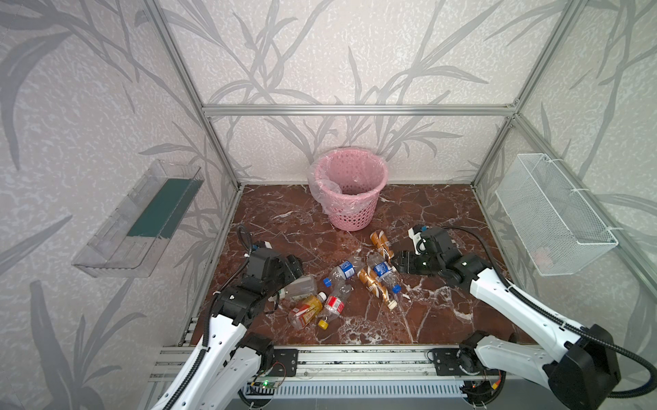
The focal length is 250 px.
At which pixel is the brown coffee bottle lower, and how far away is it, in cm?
(365, 274), 87.3 cm
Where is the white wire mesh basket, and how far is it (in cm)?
(548, 230), 81.7 cm
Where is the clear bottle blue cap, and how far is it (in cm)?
(346, 270), 89.1 cm
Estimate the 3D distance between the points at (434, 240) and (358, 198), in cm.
29.9
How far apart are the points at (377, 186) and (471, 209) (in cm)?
54.1
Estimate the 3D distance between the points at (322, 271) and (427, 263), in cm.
41.8
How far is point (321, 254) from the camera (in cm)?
99.5
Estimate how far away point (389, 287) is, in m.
0.885
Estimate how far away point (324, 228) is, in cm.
107.5
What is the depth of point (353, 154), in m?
1.016
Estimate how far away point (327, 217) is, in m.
1.097
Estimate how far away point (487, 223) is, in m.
1.115
